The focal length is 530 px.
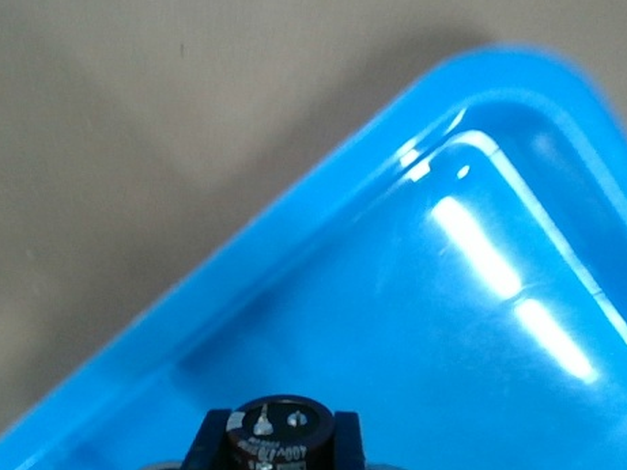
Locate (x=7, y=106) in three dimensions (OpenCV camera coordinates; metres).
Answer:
(-0.101, -0.042, 0.175)

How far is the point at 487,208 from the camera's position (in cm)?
18.2

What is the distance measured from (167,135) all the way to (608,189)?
5.46 inches

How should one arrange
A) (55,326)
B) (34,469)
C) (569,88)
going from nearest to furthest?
(569,88) < (34,469) < (55,326)

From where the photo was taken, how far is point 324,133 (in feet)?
0.588

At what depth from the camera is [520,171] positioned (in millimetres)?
176

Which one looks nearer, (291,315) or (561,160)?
(561,160)

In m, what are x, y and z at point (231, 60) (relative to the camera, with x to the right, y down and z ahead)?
(-0.026, -0.056, 0.173)

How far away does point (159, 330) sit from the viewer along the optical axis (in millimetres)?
159

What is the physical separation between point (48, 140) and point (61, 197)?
0.064 ft

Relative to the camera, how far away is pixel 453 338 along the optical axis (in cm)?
19.4

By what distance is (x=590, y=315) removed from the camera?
7.60 inches

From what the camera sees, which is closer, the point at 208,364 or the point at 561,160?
the point at 561,160

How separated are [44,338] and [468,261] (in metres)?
0.159

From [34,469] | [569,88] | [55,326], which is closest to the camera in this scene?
[569,88]

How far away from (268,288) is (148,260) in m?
0.044

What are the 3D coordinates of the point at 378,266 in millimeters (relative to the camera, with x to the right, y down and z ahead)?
(23, 12, 187)

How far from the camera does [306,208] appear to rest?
151 mm

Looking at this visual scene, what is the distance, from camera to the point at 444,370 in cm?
19.8

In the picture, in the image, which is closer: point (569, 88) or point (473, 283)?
point (569, 88)

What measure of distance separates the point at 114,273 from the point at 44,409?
51 mm

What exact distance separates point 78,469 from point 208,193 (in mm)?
123

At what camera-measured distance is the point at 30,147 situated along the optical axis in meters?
0.178
